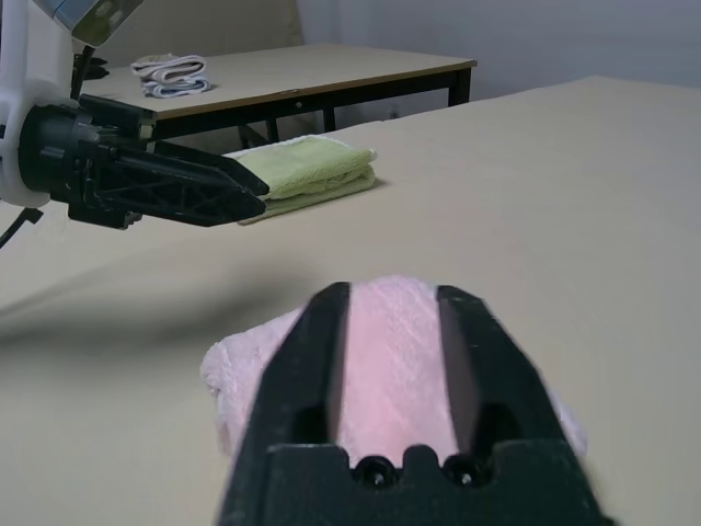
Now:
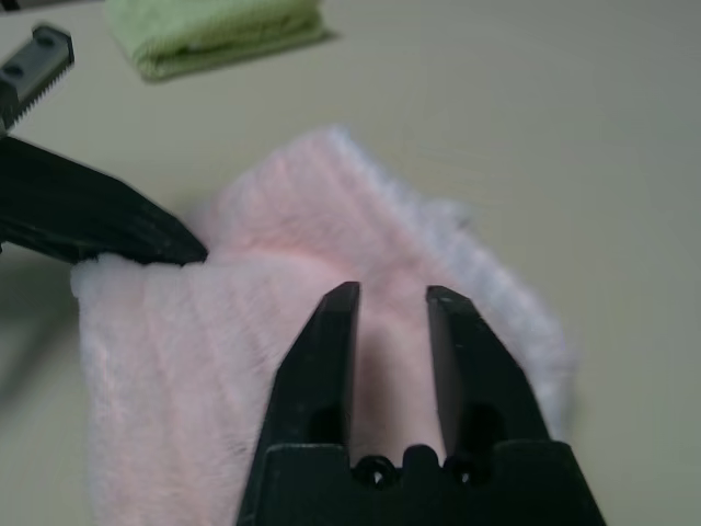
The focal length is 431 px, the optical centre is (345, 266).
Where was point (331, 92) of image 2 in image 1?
[383, 232]
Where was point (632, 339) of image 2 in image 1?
[634, 437]
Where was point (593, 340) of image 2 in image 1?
[600, 437]
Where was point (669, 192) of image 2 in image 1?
[667, 315]
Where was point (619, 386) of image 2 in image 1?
[622, 475]
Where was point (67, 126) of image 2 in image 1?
[182, 260]
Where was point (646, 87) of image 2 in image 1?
[648, 223]
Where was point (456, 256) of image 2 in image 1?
hidden
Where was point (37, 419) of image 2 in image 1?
[177, 481]
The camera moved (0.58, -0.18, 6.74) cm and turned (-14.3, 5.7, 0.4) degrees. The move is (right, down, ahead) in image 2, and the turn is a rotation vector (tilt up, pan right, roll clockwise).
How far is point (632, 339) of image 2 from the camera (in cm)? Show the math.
Same point in image 1: (634, 437)
Lens distortion: small
With the camera's turn undone = (634, 437) rotated by (14.3, -5.7, -0.4) degrees = (561, 314)
Disparity in x = 561 - 632 = -71 px
Pixels from centre = 561 - 345 = 216 px
Depth = (focal length × move right - pixels from centre × move ahead) / disparity = (431 × 0.58 - 216 × 6.74) / (-71) = (249.98 - 1455.84) / (-71) = -1205.86 / (-71) = 17.0 cm
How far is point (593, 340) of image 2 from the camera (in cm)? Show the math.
Same point in image 1: (600, 437)
Lens distortion: small
With the camera's turn undone = (600, 437) rotated by (14.3, -5.7, -0.4) degrees = (533, 315)
Disparity in x = 533 - 593 = -60 px
Pixels from centre = 533 - 345 = 188 px
Depth = (focal length × move right - pixels from centre × move ahead) / disparity = (431 × 0.58 - 188 × 6.74) / (-60) = (249.98 - 1267.12) / (-60) = -1017.14 / (-60) = 17.0 cm
